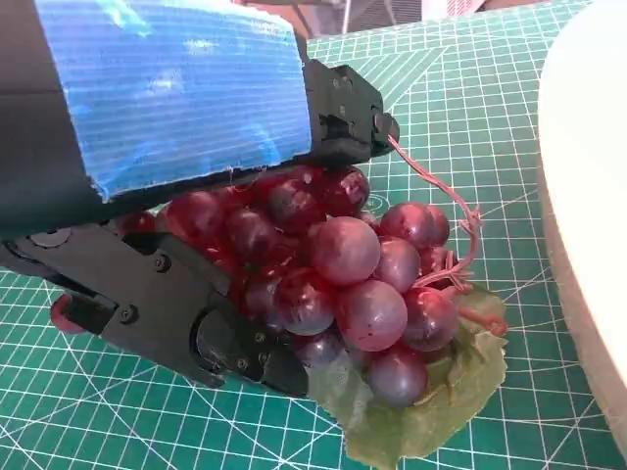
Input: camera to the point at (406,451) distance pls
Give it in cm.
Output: 11.2 centimeters
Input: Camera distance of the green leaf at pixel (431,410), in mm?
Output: 115 millimeters
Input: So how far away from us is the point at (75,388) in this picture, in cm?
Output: 15.9 centimeters
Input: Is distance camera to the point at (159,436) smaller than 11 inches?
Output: Yes
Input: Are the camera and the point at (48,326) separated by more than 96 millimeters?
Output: Yes
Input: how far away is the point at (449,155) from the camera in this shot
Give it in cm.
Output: 19.2 centimeters
